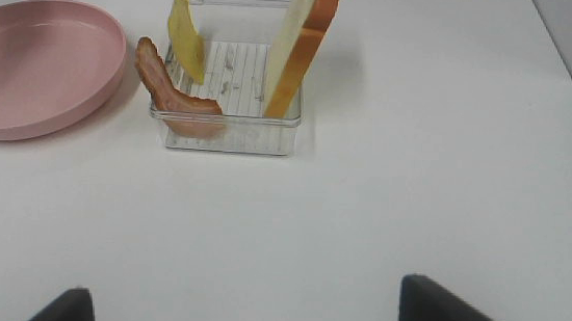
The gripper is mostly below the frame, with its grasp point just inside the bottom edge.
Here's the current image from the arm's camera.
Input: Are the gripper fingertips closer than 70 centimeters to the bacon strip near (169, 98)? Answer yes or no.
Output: Yes
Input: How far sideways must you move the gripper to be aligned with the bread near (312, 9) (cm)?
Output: right: 6.6
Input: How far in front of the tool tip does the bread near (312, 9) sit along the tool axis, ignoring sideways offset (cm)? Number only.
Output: 33.7
